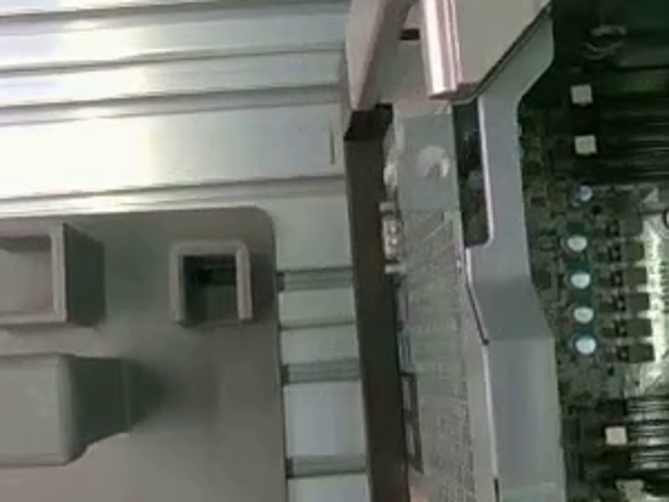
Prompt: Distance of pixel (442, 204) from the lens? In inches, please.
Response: 9.8 inches

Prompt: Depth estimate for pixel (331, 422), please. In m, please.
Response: 0.369 metres

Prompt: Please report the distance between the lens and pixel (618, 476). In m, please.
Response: 0.354 metres

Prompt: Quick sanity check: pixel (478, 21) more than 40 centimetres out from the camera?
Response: No

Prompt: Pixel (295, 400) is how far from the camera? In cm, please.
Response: 37.0 centimetres

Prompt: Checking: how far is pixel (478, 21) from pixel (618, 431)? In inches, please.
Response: 7.4 inches

